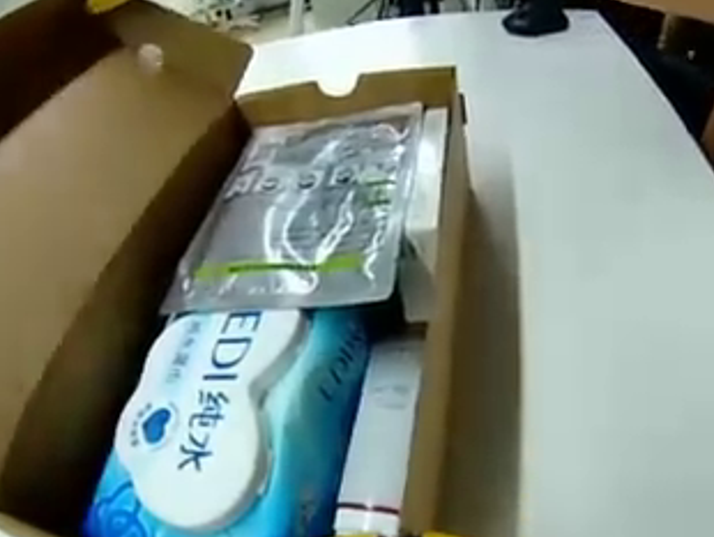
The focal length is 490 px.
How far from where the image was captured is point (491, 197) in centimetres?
32.9

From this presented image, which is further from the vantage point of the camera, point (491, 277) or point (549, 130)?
point (549, 130)

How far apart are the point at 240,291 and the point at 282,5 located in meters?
4.35

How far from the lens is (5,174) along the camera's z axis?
21.3 cm

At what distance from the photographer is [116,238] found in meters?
0.23

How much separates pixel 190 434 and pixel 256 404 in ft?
0.09

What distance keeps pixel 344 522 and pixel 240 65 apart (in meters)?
0.29

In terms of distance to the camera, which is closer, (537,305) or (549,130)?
(537,305)

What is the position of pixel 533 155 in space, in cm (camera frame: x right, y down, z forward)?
(13.7, -9.2, 35.7)

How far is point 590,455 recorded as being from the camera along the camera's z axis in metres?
0.19

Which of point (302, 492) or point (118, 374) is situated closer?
point (302, 492)

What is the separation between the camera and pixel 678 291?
0.24 m

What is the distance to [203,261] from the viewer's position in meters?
0.24

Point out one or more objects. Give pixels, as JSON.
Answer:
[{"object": "clear silvery packet", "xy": [321, 203]}]

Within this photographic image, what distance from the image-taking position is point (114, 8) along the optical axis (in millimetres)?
280

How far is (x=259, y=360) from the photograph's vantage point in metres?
0.19

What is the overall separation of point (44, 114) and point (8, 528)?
236 millimetres

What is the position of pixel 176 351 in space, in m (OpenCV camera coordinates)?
(-0.081, 0.035, 0.202)
